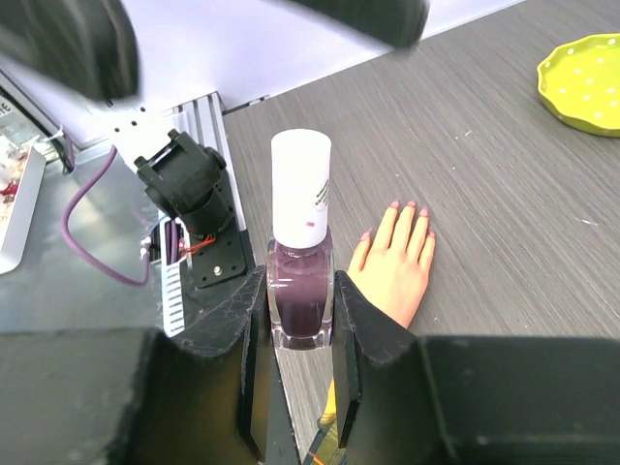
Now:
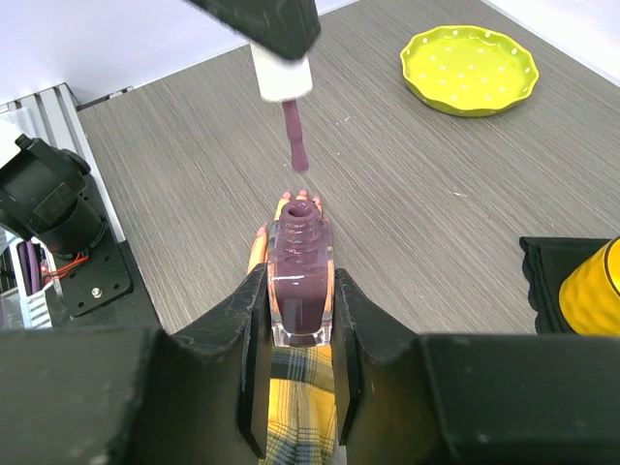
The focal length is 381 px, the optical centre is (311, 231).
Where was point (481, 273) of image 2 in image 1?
[605, 313]
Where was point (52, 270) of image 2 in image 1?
[187, 247]
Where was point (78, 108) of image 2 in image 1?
[224, 113]
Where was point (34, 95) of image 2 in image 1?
[192, 101]
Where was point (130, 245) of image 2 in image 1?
[249, 234]
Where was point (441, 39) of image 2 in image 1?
[592, 49]
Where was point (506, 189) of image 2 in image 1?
out of view
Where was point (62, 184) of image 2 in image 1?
[203, 176]
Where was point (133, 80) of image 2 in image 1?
[270, 90]
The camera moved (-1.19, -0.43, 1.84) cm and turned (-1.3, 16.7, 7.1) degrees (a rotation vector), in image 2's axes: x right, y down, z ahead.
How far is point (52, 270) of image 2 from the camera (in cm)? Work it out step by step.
Same point in image 1: (187, 247)
Lens distortion: small
Corrected for the turn = (187, 247) rotated by (1.3, -16.7, -7.1) degrees = (51, 265)
Parallax in y = 265 - 270 = -5 px, too small to triangulate
Depth ~ 42.6 cm
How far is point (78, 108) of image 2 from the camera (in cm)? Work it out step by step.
Same point in image 1: (224, 113)
Lens distortion: small
Corrected for the turn = (224, 113) rotated by (1.3, -16.7, -7.1) degrees = (76, 108)
Parallax in x = 76 - 78 = -2 px, too small to triangulate
Depth ~ 59.7 cm
